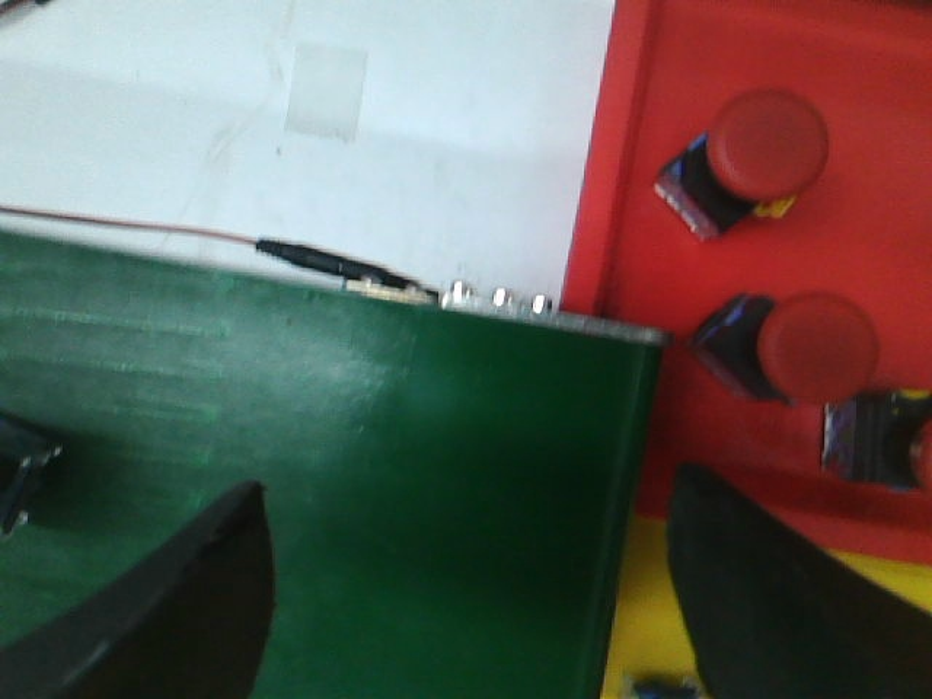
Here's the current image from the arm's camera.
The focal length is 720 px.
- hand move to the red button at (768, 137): 3.8 inches to the right, 1.9 inches up, 5.7 inches forward
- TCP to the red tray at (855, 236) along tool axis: 8.2 inches
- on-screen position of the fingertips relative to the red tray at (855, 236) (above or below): below
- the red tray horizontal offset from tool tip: 6.4 inches to the right
